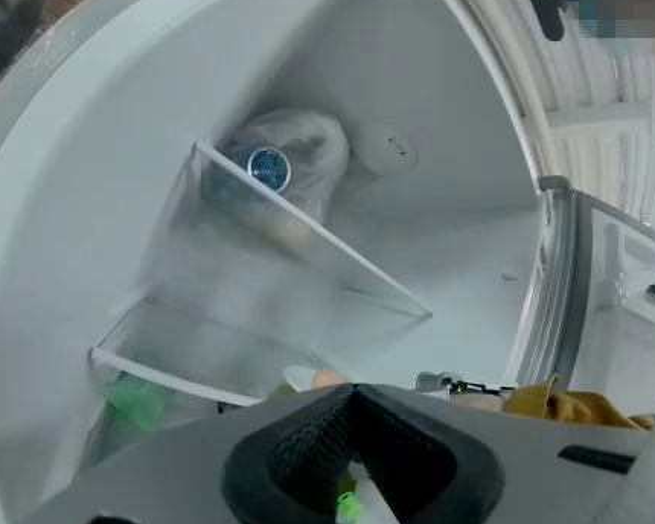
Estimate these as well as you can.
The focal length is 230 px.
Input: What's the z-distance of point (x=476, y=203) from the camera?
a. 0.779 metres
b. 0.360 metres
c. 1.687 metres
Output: b.
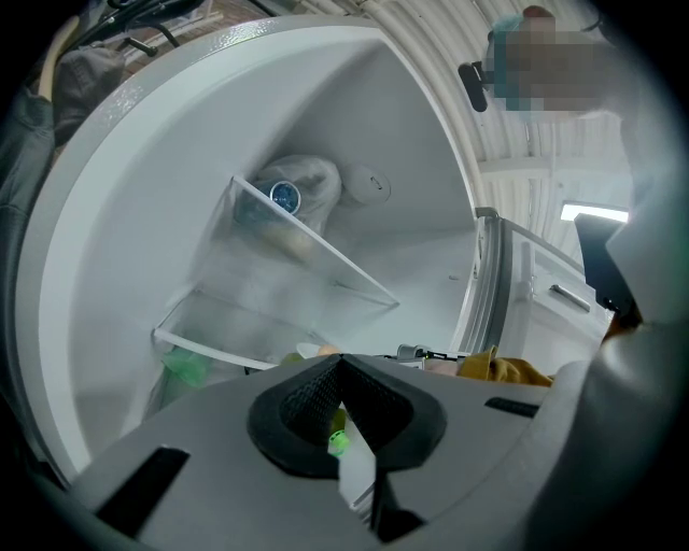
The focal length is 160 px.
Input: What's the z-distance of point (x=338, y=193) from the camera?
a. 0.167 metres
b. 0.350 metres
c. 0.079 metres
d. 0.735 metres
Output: b.
